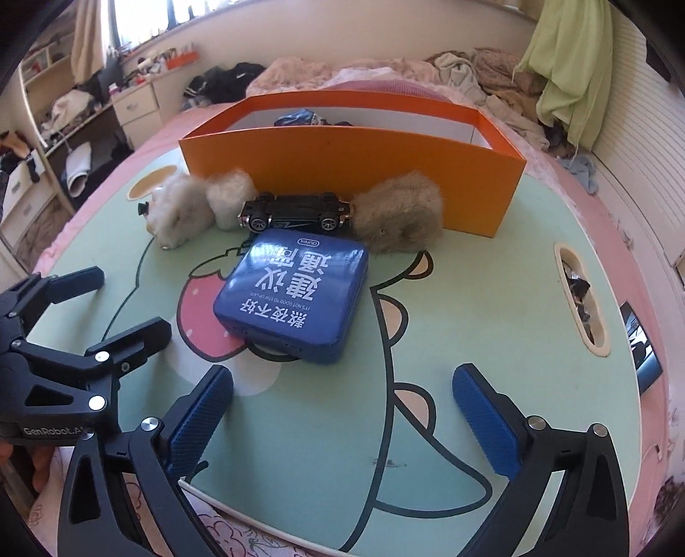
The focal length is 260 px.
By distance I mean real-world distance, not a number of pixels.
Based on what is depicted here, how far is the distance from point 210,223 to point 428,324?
172 mm

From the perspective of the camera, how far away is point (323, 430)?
4.17 inches

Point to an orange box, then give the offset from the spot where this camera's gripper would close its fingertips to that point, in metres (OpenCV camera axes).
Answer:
[342,171], offset (-0.003, -0.115, 0.035)

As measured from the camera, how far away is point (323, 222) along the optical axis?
158 millimetres

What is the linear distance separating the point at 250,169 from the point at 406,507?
0.219m

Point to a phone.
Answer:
(641,346)

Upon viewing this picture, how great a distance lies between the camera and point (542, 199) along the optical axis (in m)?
0.221

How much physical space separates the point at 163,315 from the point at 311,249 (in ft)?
0.341

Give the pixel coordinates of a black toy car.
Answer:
(295, 212)

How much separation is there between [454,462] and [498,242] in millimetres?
156

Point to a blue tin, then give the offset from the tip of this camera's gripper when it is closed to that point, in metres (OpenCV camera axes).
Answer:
(295, 295), offset (-0.024, -0.034, -0.010)

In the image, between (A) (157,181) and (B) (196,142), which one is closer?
(B) (196,142)

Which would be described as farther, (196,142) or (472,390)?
(196,142)

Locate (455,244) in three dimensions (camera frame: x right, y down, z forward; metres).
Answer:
(0.078, -0.032, 0.174)

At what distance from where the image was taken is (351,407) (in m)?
0.112

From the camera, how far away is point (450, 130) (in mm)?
233

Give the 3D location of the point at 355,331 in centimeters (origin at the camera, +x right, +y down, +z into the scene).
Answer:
(0.5, 2.1, 13.5)

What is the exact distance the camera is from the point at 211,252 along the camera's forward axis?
170 mm

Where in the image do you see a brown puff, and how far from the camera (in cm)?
(397, 214), 14.8 cm

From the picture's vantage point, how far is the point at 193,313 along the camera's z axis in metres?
0.140

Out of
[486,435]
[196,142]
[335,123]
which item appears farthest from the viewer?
[335,123]

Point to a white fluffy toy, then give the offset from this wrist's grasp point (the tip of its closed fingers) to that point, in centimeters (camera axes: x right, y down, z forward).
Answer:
(180, 210), offset (-11.9, -9.3, 2.7)

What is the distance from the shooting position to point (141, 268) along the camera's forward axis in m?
0.164
